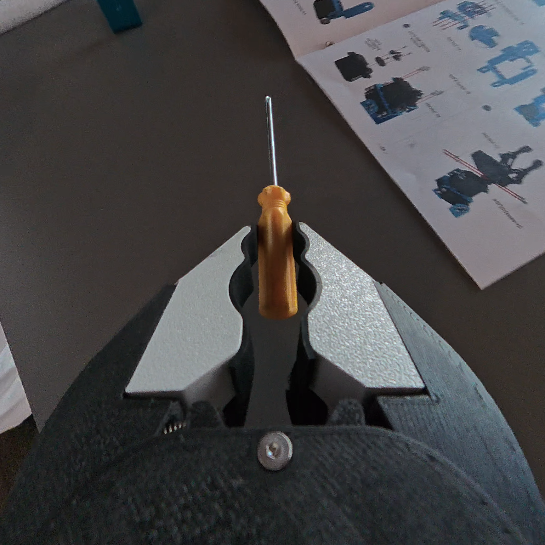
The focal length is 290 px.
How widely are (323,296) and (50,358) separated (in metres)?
0.151

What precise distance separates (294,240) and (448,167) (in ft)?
0.425

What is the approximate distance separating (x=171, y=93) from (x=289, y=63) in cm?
9.4

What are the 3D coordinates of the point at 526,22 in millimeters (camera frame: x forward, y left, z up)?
(212, -208, 205)

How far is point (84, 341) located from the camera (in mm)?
158

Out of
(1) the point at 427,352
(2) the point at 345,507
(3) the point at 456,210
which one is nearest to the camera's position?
(2) the point at 345,507

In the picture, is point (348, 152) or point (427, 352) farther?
point (348, 152)

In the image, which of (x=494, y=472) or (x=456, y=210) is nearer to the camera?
(x=494, y=472)

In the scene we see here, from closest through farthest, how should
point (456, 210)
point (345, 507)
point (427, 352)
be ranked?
1. point (345, 507)
2. point (427, 352)
3. point (456, 210)

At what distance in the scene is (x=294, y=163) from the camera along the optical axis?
0.185 meters

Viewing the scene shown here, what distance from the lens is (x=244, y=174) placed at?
0.602 ft

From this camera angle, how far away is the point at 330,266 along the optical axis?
0.334ft

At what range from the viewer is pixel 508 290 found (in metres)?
0.156

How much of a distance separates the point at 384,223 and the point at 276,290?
8.6 centimetres

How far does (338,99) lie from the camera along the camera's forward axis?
0.197m

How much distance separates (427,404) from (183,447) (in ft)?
0.163

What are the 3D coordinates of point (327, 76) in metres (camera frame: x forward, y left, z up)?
(0.203, -0.042, 0.149)

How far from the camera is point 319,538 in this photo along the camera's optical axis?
0.044 m

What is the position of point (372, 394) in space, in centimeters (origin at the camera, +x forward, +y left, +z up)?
(6.5, -2.2, -2.7)

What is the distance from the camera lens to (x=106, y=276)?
0.167 m

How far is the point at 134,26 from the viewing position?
22.7cm
